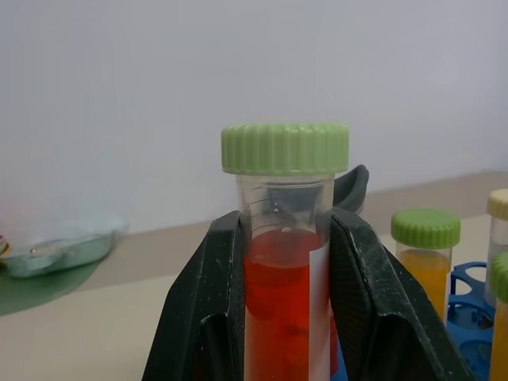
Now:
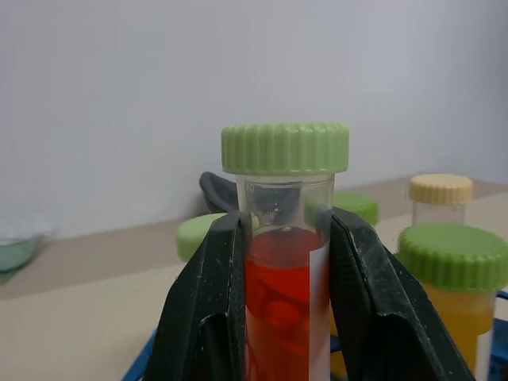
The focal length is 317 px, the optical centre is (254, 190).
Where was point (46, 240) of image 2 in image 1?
[119, 235]
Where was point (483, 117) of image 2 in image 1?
out of view
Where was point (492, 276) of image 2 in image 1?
out of view
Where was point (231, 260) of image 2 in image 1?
on the gripper
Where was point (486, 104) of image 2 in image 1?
out of view
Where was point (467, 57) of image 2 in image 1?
out of view
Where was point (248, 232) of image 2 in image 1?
on the gripper
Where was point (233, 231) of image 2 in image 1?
on the gripper
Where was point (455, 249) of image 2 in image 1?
out of view
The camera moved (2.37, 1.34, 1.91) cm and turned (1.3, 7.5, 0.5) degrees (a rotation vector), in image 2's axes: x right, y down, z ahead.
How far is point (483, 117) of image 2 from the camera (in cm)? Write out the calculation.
Same point in image 1: out of view, so can't triangulate
Depth ≈ 81.7 cm
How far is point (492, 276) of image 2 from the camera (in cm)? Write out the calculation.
Same point in image 1: out of view, so can't triangulate
Depth ≈ 10.2 cm
